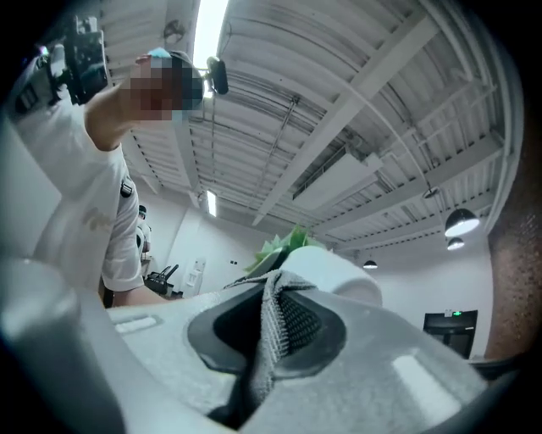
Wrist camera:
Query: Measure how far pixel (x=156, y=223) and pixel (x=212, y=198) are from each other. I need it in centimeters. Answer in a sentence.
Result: Measured point to point, pixel (x=156, y=223) and pixel (x=212, y=198) are 273.3 centimeters apart.
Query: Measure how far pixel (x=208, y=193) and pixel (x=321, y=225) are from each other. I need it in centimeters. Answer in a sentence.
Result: Measured point to point, pixel (x=208, y=193) and pixel (x=321, y=225) are 315.4 centimeters apart.
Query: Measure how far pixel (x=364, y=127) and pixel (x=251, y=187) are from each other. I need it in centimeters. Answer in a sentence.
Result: Measured point to point, pixel (x=364, y=127) and pixel (x=251, y=187) are 237.2 centimeters apart.
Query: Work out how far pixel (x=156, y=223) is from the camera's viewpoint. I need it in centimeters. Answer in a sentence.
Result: From where the picture was taken, pixel (x=156, y=223) is about 321.8 centimeters away.
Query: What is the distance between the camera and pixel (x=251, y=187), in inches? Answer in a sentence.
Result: Looking through the camera, pixel (x=251, y=187) is about 112.8 inches away.
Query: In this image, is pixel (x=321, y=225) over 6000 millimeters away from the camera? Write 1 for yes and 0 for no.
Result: 0
